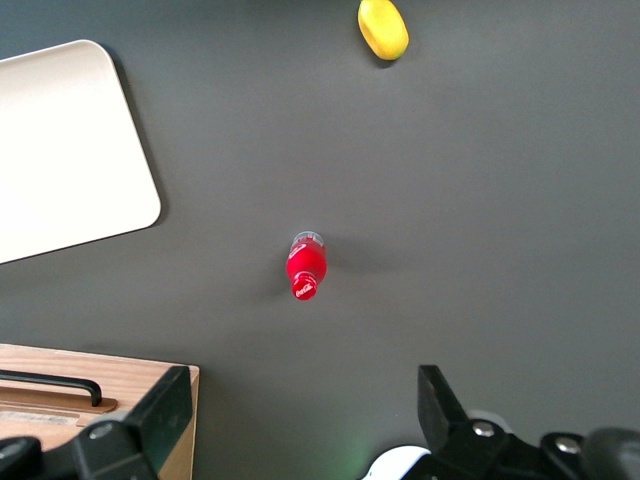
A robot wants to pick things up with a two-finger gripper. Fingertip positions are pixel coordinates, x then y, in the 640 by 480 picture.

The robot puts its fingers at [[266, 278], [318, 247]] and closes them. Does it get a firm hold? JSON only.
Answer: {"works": false, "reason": "slips"}

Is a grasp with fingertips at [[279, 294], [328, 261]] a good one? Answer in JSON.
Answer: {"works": true}

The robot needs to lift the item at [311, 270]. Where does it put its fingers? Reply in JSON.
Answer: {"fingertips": [[277, 293], [330, 262]]}

